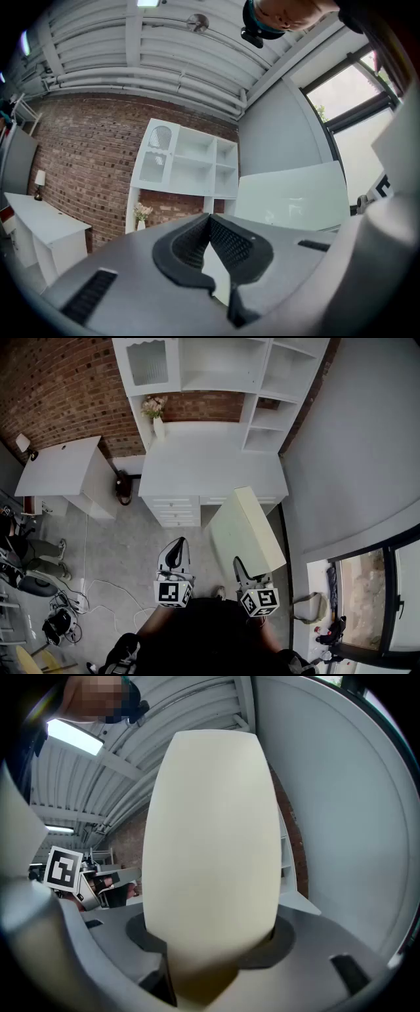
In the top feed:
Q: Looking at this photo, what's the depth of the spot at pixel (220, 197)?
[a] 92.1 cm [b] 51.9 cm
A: a
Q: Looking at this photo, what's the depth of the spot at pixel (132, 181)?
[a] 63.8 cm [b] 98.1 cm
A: a
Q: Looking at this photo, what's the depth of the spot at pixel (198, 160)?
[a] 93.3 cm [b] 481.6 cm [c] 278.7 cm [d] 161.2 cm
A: a
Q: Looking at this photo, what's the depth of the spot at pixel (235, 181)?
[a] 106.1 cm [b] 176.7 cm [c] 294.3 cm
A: a
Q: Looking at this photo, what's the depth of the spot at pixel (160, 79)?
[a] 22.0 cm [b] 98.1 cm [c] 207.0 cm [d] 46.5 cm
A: b
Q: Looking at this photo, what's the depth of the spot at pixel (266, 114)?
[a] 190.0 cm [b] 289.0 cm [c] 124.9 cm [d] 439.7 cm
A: c
